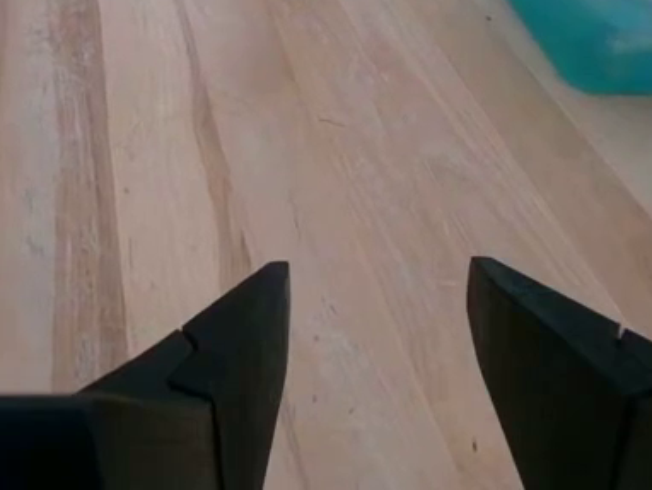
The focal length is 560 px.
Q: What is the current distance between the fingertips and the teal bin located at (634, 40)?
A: 264 millimetres.
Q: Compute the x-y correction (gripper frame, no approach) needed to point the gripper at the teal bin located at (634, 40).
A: 157 millimetres to the right, 25 millimetres up.
